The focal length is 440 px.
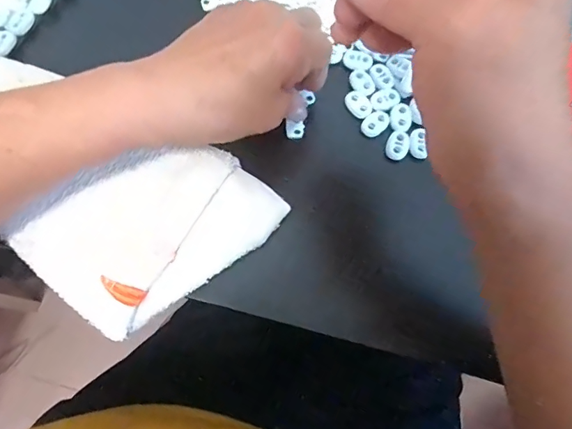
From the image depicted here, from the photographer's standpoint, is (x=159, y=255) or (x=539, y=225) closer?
(x=539, y=225)

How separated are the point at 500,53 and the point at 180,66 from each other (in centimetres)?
15.2

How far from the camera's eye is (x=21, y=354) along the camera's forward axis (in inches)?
36.64

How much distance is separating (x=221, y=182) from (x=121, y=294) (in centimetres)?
9.1

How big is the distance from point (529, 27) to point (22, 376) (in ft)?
3.59

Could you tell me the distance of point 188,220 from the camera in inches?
10.68

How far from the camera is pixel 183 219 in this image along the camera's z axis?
27.0 cm

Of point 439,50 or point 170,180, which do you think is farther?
point 170,180

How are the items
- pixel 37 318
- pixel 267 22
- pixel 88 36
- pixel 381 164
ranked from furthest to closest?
pixel 37 318
pixel 88 36
pixel 381 164
pixel 267 22

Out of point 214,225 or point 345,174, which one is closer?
point 214,225

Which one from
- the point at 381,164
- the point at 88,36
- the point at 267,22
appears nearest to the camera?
the point at 267,22

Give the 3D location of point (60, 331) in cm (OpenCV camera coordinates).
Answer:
(-50.0, 25.9, 96.8)

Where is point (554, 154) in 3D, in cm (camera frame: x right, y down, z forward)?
(9.5, -2.1, 15.7)

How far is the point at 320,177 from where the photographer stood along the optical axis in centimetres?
32.2

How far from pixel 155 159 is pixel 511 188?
0.659ft

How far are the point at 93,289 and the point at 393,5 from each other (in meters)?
0.22

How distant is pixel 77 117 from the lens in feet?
0.68

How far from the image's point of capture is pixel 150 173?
27.1 cm

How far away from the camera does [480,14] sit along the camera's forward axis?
0.14 meters

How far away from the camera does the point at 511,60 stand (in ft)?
0.48

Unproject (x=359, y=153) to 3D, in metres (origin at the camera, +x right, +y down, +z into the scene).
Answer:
(0.054, -0.045, 0.321)

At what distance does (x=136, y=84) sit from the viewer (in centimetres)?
21.9
